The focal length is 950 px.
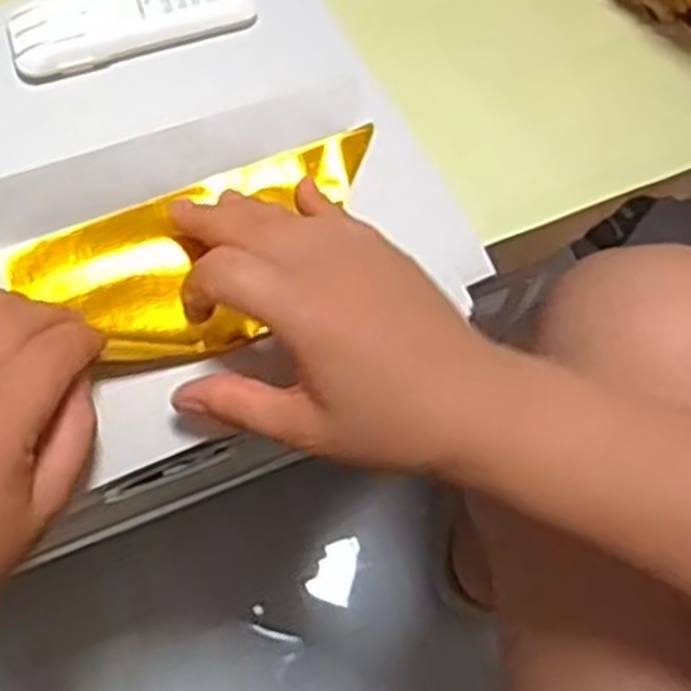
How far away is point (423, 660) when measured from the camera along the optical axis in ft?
2.813

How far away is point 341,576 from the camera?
137.1 centimetres

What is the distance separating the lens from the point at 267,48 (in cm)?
47.4

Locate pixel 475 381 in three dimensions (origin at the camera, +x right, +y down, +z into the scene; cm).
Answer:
(4.5, 1.1, 35.6)

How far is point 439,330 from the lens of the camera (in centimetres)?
35.9

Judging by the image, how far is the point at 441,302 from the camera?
1.249ft

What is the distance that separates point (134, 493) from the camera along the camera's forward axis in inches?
25.73

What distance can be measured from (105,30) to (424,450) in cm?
25.8

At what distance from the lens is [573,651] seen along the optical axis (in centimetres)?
48.3

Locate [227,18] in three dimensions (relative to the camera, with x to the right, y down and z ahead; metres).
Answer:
(-0.060, -0.168, 0.467)

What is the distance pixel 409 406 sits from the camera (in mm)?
355

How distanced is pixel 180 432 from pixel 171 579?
63.9 cm

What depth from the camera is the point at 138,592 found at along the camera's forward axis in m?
1.021

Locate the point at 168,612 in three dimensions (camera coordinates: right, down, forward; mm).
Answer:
(-187, 268, 1020)
